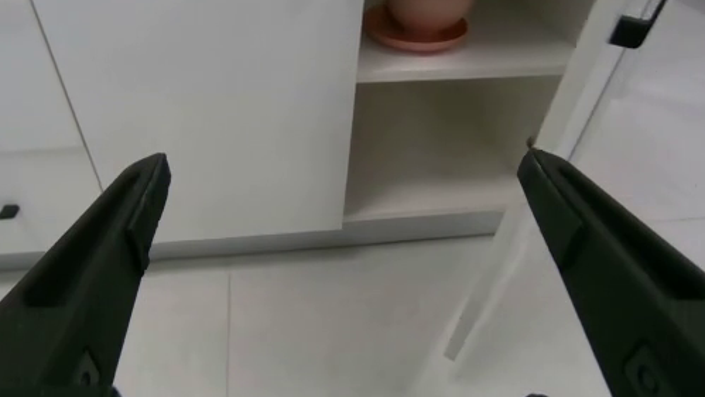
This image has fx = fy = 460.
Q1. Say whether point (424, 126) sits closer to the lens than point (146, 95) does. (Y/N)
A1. N

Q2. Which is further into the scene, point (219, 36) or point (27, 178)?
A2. point (27, 178)

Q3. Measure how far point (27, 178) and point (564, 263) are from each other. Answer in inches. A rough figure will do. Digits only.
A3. 29

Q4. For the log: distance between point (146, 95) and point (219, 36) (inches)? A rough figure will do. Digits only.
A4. 5

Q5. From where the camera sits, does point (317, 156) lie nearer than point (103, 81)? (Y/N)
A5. N

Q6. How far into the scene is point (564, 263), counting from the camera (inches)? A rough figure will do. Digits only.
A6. 5

